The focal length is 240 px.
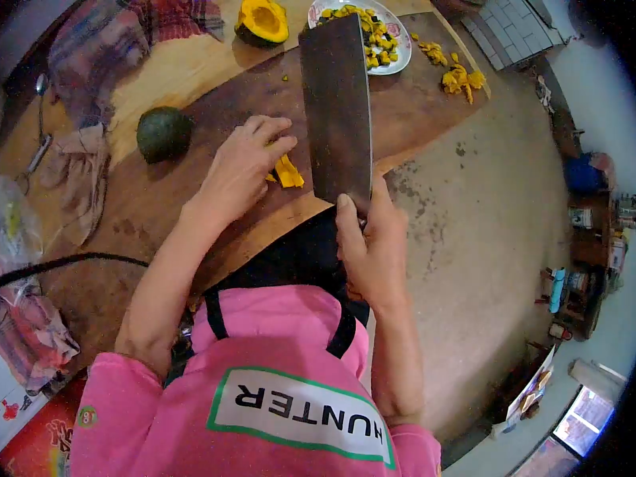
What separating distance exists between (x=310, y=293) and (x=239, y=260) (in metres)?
0.13

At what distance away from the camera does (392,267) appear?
0.709 ft

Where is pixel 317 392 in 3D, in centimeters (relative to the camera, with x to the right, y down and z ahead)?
(0.4, 16.0, 21.7)

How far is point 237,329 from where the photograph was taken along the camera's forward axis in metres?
0.33

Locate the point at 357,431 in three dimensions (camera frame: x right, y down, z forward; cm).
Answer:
(4.7, 19.4, 18.7)

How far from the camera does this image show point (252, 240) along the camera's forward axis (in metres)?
0.37

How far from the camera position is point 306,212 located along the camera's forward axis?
38.0 cm

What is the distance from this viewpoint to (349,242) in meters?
0.22

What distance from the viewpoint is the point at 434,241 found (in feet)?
3.74

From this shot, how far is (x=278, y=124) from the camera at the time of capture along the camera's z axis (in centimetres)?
27.0

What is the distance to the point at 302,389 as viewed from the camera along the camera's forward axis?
0.700 ft

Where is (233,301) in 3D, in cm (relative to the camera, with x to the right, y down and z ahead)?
(-13.0, 10.0, 35.9)

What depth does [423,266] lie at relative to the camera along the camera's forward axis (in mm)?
1151
